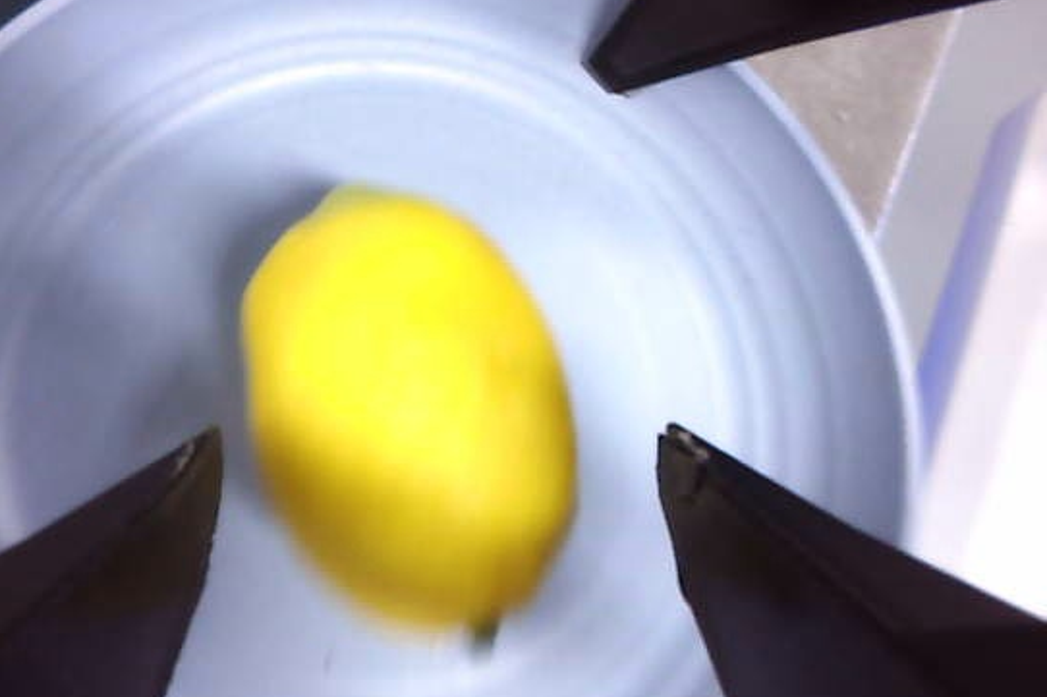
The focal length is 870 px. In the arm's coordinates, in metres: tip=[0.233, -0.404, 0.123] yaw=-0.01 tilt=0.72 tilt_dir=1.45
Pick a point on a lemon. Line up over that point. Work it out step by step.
Lemon: at (406, 404)
Where the gripper would land: (429, 478)
Error right in the picture ≈ -0.004 m
Error up in the picture ≈ 0.013 m
Picture right, in the arm's axes = (cos(yaw), sin(yaw)) = (cos(-0.01), sin(-0.01)) = (1.000, -0.010)
Picture up, in the arm's axes = (-sin(yaw), cos(yaw)) = (0.010, 1.000)
Move = error right × picture right + error up × picture up = -0.004 × (1.000, -0.010) + 0.013 × (0.010, 1.000) = (-0.004, 0.013) m
New position = tip + move = (0.233, -0.404) + (-0.004, 0.013) = (0.229, -0.391) m
Distance to move = √((-0.004)² + 0.013²) = 0.014 m
Lined up to begin with (within 0.02 m)? 0.014 < 0.02, so yes
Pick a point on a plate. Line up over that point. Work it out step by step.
Plate: at (45, 242)
Where the gripper would land: (429, 478)
Error right in the picture ≈ -0.086 m
Error up in the picture ≈ 0.058 m
Picture right, in the arm's axes = (cos(yaw), sin(yaw)) = (cos(-0.01), sin(-0.01)) = (1.000, -0.010)
Picture up, in the arm's axes = (-sin(yaw), cos(yaw)) = (0.010, 1.000)
Move = error right × picture right + error up × picture up = -0.086 × (1.000, -0.010) + 0.058 × (0.010, 1.000) = (-0.085, 0.059) m
New position = tip + move = (0.233, -0.404) + (-0.085, 0.059) = (0.148, -0.345) m
Distance to move = √((-0.085)² + 0.059²) = 0.103 m
Lined up to begin with (within 0.02 m)? 0.103 ≥ 0.02, so no
